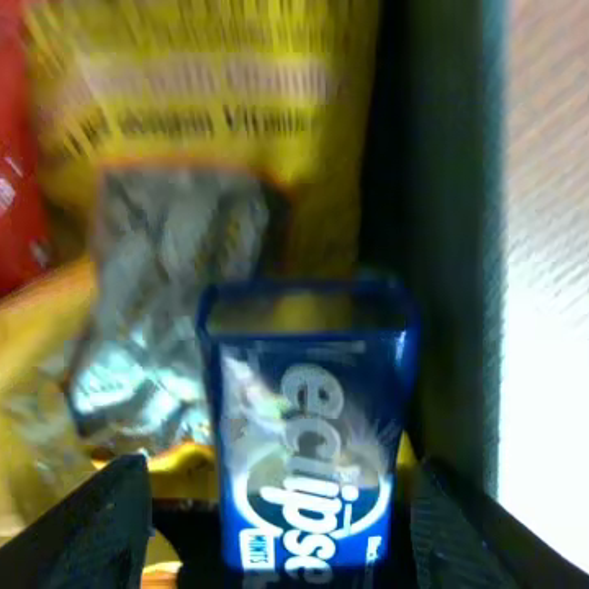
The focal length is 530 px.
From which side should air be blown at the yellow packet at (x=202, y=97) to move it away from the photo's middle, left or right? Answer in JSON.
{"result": "right"}
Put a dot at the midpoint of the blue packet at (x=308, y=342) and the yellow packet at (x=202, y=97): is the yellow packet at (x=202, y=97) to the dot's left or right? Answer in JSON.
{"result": "left"}
